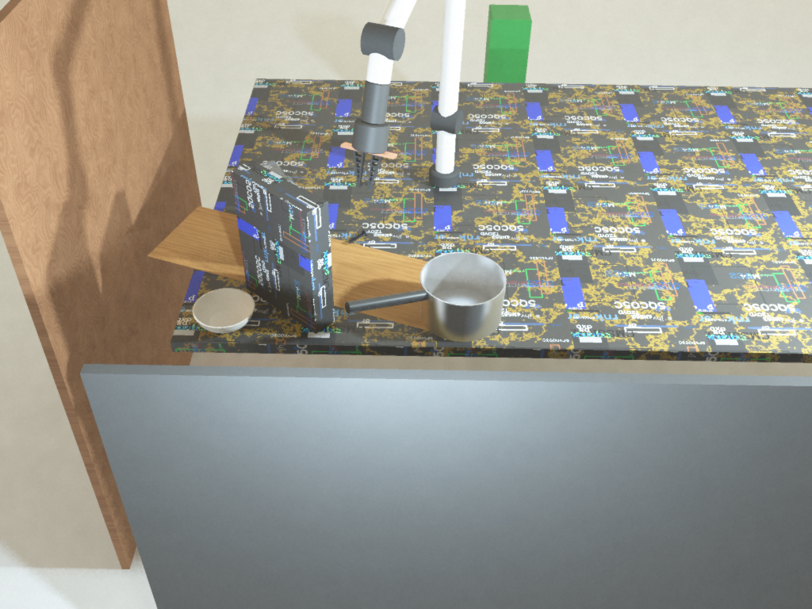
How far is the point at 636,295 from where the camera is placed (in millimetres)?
1805

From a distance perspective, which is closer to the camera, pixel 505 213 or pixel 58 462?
pixel 505 213

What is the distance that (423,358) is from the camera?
9.114 ft

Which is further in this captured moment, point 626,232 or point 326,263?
point 626,232

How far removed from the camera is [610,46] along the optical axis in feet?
15.267

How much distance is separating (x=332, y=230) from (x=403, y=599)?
2.698 feet

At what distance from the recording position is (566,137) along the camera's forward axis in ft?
7.582

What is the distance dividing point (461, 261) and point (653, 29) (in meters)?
3.629

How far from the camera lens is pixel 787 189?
2128 millimetres

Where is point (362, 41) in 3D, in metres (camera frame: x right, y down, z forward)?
(-0.076, -0.463, 1.511)

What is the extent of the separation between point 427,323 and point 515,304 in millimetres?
199

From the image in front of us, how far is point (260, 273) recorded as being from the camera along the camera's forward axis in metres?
1.734

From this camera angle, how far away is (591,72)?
440.4 centimetres

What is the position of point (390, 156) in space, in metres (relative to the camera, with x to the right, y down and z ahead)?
(-0.029, -0.274, 1.590)

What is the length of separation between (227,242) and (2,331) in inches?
52.56

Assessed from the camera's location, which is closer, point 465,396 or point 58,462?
point 465,396

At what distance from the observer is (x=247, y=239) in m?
1.702
